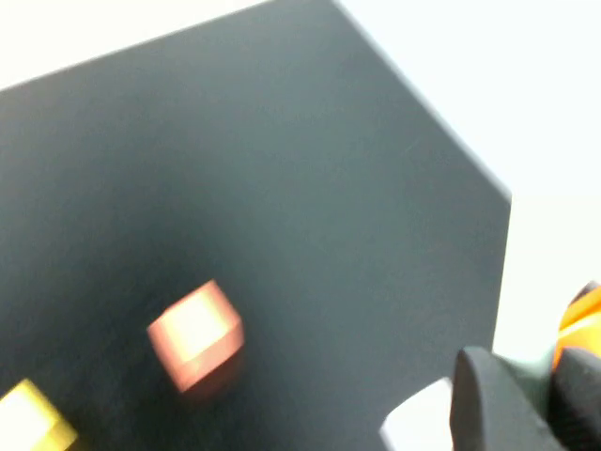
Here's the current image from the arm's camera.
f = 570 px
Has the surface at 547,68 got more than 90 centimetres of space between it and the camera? no
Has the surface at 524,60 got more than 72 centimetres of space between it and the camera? no
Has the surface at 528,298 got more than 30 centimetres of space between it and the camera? no
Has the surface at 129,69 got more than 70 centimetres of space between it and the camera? no
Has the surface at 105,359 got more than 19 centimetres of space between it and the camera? yes
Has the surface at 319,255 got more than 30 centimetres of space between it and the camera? yes
